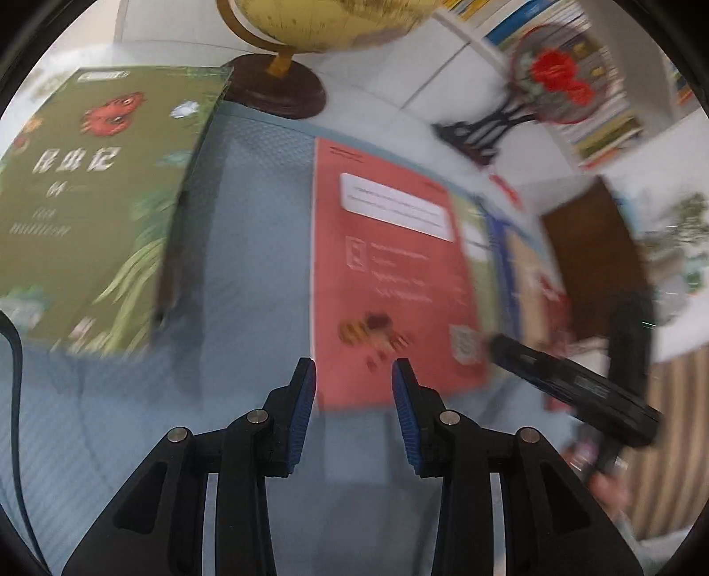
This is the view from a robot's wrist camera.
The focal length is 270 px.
the spot at (462, 276) camera distance (centimeters)	25.0
the spot at (573, 224) camera distance (centimeters)	51.0
the blue mat at (248, 221) camera distance (centimeters)	16.2
the red book at (390, 265) camera distance (centimeters)	20.7
the black stand at (474, 139) camera distance (centimeters)	38.8
the spot at (311, 64) camera distance (centimeters)	27.5
the spot at (270, 134) depth (centimeters)	19.4
the spot at (249, 391) depth (from camera) (centimeters)	13.3
